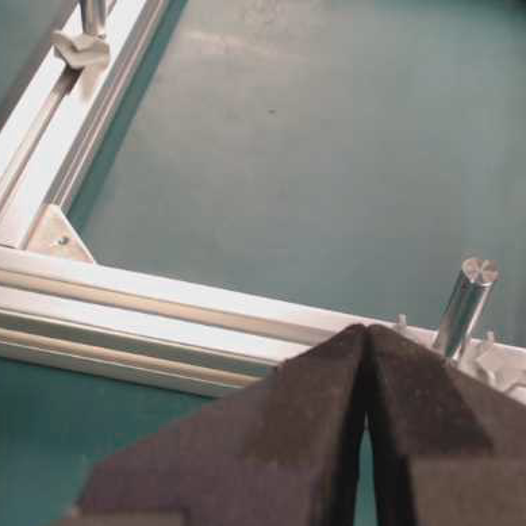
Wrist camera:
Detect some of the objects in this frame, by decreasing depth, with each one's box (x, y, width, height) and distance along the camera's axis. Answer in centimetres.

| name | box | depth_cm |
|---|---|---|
| metal clip | [51, 0, 60, 70] | 39.0 |
| triangular metal bracket | [26, 204, 70, 60] | 33.5 |
| metal clip | [460, 331, 63, 61] | 31.4 |
| silver metal rod | [433, 258, 65, 102] | 27.4 |

